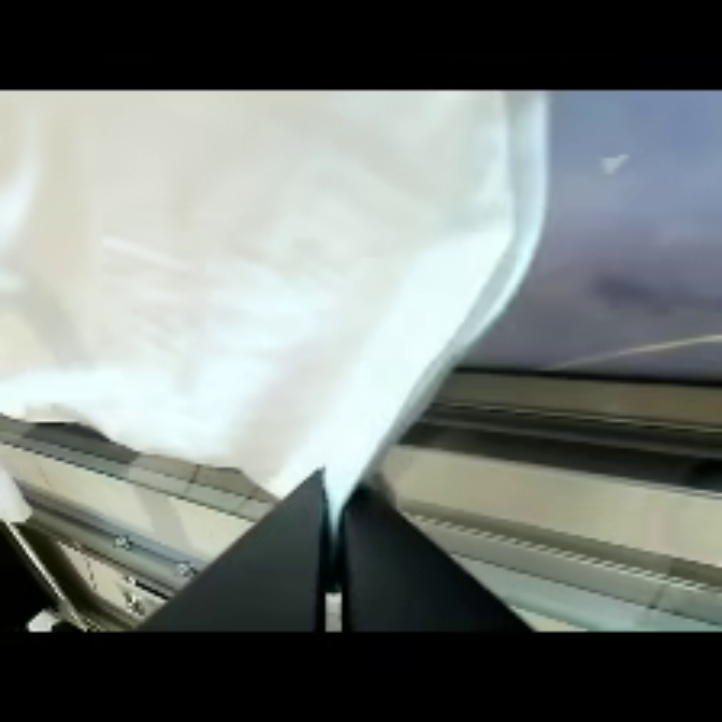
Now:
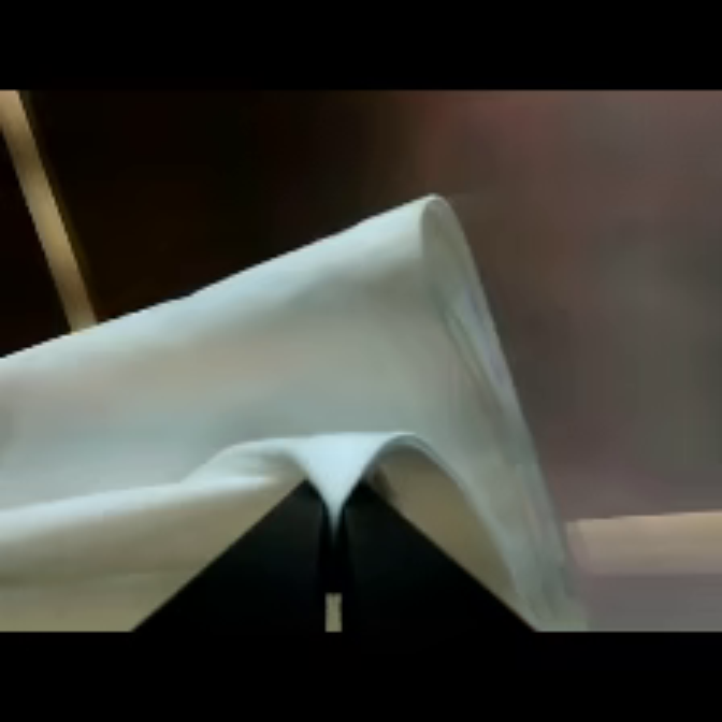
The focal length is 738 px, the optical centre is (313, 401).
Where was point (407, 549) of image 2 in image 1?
on the gripper
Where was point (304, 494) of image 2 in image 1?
on the gripper
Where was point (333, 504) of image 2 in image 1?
moved
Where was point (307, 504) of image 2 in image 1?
on the gripper
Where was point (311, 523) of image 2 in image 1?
on the gripper
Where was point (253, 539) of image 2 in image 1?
on the gripper
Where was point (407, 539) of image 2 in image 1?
on the gripper
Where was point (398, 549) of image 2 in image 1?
on the gripper
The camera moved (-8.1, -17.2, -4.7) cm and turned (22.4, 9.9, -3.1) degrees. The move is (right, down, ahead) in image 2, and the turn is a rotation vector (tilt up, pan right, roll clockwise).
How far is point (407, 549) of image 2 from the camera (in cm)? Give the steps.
Same point in image 1: it moves with the camera, so can't triangulate
Depth by eye ≈ 12.3 cm
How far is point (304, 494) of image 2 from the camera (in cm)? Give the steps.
Same point in image 1: it moves with the camera, so can't triangulate
Depth by eye ≈ 14.7 cm
